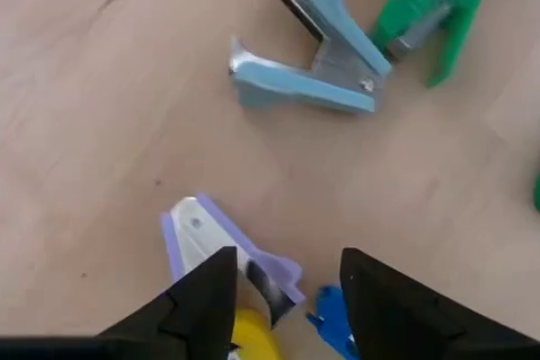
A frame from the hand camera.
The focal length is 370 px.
How far apart are the jaw tips and the purple staple remover @ (198, 229) (centimeters)?

3.9

I'm trying to aim at the small blue-handled metal-jawed staple remover @ (342, 85) — tell me the sideways and up/down shift. In centimeters, please.

right: 1.8 / up: 4.9

how far away is the small blue-handled metal-jawed staple remover @ (342, 85) from the camera in this shot
In centimeters, please.

12.7

